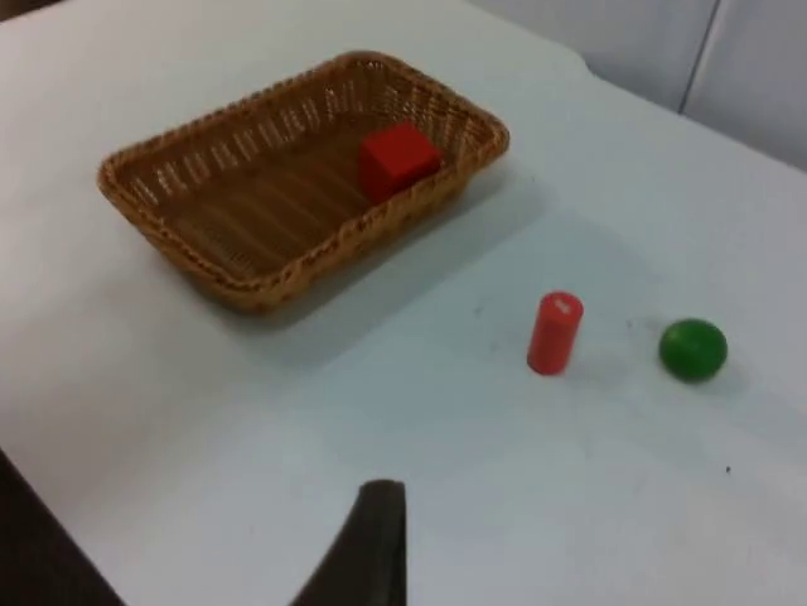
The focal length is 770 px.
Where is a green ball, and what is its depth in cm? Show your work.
Location: (694, 347)
Edge pixels: (693, 320), (693, 381)
Size in the image = 381 - 320 = 61 px
True size ≈ 4.2 cm
Distance = focal length * true size / size in the image = 770 * 4.2 / 61 = 53.0 cm
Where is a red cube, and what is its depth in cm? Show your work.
Location: (396, 157)
Edge pixels: (358, 178), (427, 139)
Size in the image = sqrt((427 - 358)^2 + (178 - 139)^2) = 79 px
True size ≈ 6.5 cm
Distance = focal length * true size / size in the image = 770 * 6.5 / 79 = 63.4 cm
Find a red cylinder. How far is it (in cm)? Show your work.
Location: (552, 333)
Edge pixels: (535, 327), (574, 339)
Size in the image = sqrt((574 - 535)^2 + (339 - 327)^2) = 41 px
True size ≈ 2.6 cm
Distance = focal length * true size / size in the image = 770 * 2.6 / 41 = 48.8 cm
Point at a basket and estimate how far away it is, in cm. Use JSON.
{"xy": [245, 195], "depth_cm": 64.3}
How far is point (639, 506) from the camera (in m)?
0.473
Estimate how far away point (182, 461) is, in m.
0.485
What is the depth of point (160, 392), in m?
0.521
